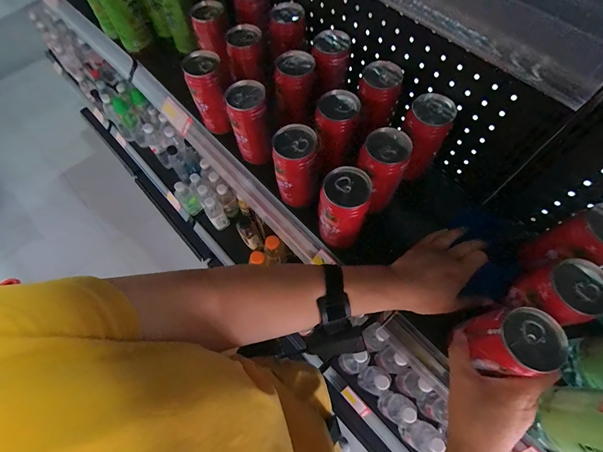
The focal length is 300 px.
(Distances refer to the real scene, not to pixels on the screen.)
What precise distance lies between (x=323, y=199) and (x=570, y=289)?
0.276 metres

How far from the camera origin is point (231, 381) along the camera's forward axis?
0.235 m

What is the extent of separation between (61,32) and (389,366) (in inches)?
88.90

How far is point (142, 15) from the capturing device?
65.6 cm

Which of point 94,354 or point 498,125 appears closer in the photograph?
point 94,354

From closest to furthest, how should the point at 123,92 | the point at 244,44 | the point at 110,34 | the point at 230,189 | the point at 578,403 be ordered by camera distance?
the point at 578,403 → the point at 244,44 → the point at 110,34 → the point at 230,189 → the point at 123,92

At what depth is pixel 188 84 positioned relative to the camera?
484 mm

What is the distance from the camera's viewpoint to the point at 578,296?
309 millimetres

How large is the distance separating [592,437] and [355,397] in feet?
2.365

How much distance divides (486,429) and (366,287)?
0.173 meters

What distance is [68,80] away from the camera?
218.6 centimetres

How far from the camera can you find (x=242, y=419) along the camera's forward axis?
0.702 feet

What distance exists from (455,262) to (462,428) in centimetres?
18.5

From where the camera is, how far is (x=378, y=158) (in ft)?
1.269

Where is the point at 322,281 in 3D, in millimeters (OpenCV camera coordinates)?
(25, 66, 365)

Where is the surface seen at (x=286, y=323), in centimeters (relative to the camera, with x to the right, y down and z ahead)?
(-1.7, 11.4, 35.6)

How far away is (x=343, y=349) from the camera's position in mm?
367

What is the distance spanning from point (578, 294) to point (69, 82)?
2.938 meters

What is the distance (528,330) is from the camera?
0.294 metres

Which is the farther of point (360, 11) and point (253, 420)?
point (360, 11)

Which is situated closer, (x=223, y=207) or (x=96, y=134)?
(x=223, y=207)

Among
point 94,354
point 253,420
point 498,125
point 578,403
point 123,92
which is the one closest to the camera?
point 94,354

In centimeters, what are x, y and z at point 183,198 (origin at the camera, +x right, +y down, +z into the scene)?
(-44.9, -10.6, 115.3)
